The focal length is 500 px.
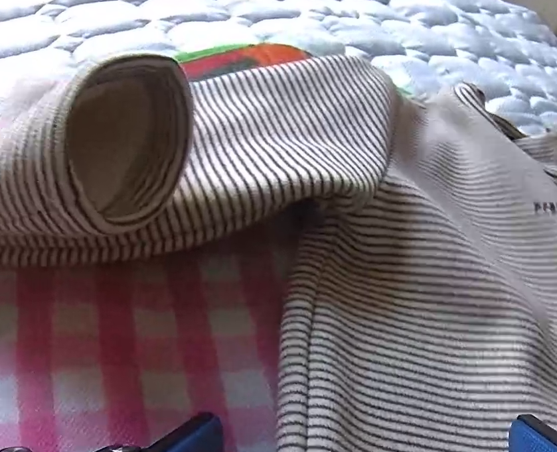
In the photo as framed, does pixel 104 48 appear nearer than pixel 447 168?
No

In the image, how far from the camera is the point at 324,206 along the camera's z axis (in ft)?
0.697

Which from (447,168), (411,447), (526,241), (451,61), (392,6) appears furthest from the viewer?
(392,6)

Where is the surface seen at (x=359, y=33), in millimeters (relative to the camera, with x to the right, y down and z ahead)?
(64, -170, 408)

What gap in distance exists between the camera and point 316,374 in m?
0.163

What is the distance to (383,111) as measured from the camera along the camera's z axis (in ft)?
0.809

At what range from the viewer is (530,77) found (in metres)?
0.474

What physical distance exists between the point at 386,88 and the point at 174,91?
0.130 metres

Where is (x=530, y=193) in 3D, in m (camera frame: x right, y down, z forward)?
(0.138, -0.021, 0.250)

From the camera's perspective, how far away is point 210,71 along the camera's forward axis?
0.298m

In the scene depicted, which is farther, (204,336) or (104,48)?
(104,48)

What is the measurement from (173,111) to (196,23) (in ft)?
0.700

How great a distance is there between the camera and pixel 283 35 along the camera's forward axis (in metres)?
0.372

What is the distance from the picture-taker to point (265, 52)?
0.330 metres

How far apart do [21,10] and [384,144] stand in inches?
12.46

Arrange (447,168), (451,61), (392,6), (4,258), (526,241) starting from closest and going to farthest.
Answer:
(4,258) < (526,241) < (447,168) < (451,61) < (392,6)

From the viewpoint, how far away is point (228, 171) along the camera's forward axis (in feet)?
0.638

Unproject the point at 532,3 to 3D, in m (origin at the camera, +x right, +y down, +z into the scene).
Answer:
(0.387, -0.380, 0.674)

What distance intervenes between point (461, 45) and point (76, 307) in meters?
0.446

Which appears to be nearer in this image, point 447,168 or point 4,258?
point 4,258

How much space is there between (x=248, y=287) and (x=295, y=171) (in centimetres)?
4.9

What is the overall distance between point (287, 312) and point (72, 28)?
0.916ft

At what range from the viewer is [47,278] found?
6.94 inches
